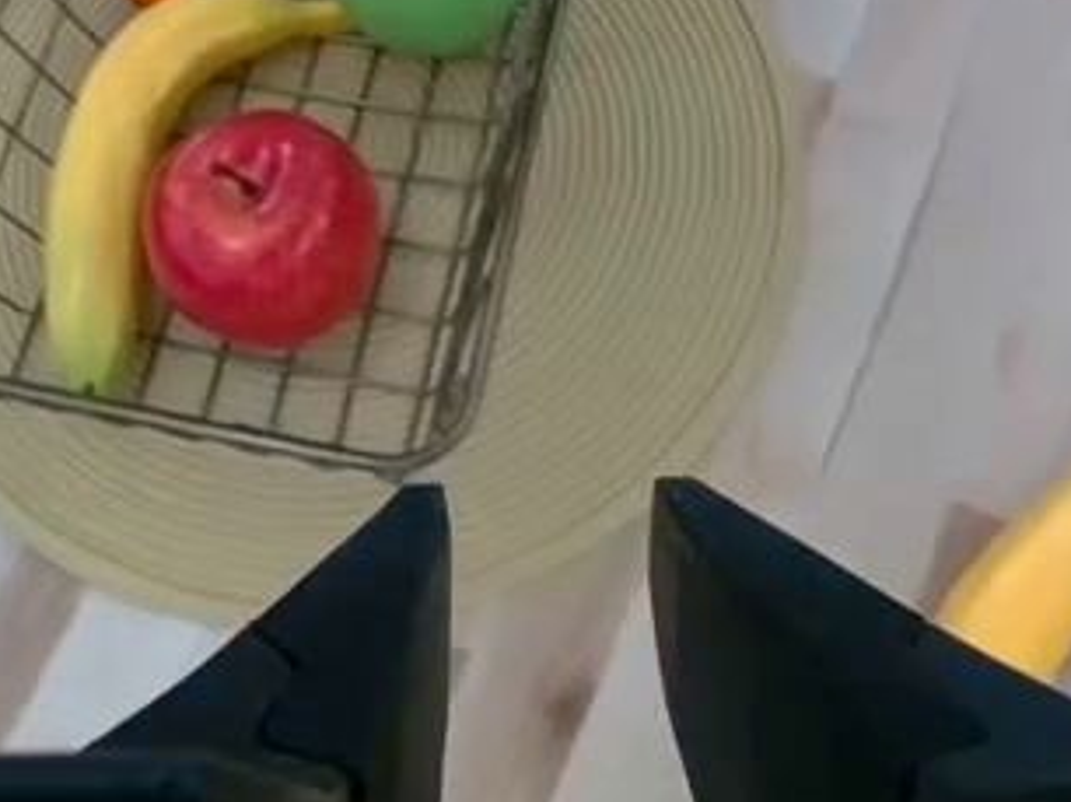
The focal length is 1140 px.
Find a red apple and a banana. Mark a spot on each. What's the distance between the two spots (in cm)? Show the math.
Red apple: pixel (264, 187), depth ≈ 37.0 cm
Banana: pixel (194, 33), depth ≈ 43.6 cm
Offset in the image plane ≈ 7.8 cm
Depth offset = 43.6 - 37.0 = 6.6 cm
Total distance = sqrt(offset in the image plane^2 + depth offset^2) = sqrt(7.8^2 + 6.6^2) = 10.2 cm
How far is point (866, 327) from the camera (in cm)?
41.8
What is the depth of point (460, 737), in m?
0.38
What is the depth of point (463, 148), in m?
0.45
